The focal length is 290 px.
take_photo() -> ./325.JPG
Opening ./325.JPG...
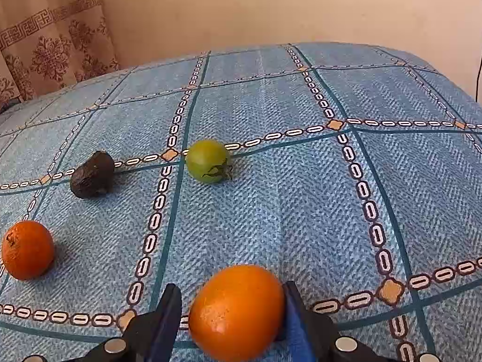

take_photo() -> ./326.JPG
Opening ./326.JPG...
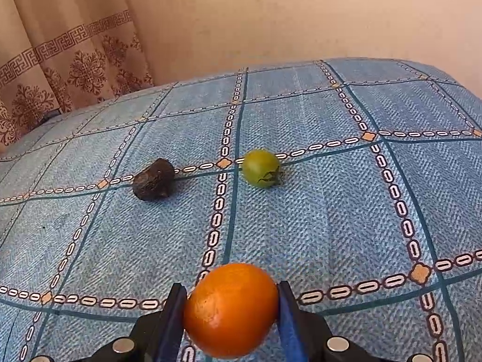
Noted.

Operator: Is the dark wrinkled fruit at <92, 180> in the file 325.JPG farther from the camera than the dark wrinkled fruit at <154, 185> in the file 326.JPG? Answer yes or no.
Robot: No.
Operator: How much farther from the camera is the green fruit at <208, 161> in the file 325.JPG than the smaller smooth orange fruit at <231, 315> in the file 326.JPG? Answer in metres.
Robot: 0.072 m.
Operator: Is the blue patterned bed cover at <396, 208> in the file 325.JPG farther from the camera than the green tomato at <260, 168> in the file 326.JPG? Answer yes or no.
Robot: No.
